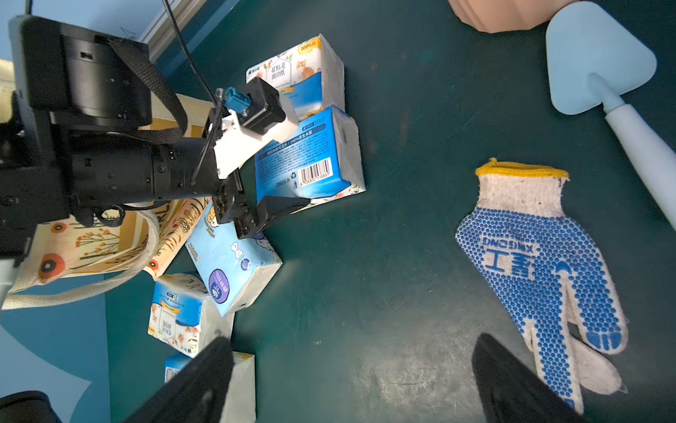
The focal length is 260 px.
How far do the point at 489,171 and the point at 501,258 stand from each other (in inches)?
3.20

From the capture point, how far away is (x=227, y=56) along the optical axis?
0.511 metres

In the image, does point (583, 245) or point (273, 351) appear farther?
point (273, 351)

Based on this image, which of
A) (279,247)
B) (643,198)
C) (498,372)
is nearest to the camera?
(498,372)

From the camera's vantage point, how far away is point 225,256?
15.04 inches

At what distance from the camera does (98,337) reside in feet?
2.183

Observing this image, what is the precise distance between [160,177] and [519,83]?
0.360 m

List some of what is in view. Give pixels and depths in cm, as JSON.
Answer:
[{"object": "cat-print pack", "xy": [296, 67], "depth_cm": 33.4}, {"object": "pale blue trowel", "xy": [601, 67], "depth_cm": 22.6}]

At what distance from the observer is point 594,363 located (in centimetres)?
21.2

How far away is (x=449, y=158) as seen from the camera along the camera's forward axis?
29.3cm

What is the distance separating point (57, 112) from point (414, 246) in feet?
1.055

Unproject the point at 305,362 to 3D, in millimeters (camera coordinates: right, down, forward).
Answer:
(-44, 197, 369)

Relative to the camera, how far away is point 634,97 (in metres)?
0.220

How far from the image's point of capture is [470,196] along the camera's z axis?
0.916 ft

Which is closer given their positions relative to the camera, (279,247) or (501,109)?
(501,109)

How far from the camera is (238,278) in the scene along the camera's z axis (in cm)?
36.9

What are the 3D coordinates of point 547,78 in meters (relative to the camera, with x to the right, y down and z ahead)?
(0.211, -0.125, 0.253)

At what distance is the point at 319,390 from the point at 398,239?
22.2 centimetres
